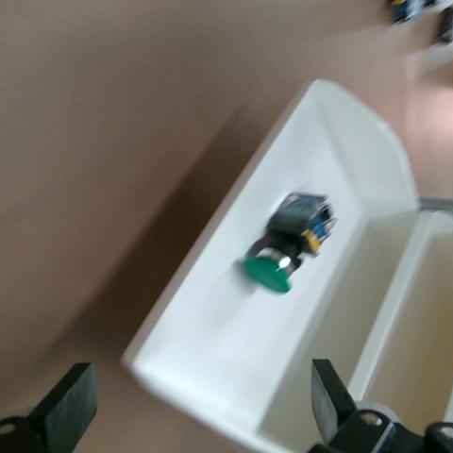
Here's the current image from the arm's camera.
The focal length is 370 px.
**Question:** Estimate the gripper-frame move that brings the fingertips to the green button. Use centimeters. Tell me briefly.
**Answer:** 3.5 cm to the right, 2.4 cm up and 10.8 cm forward in the gripper frame.

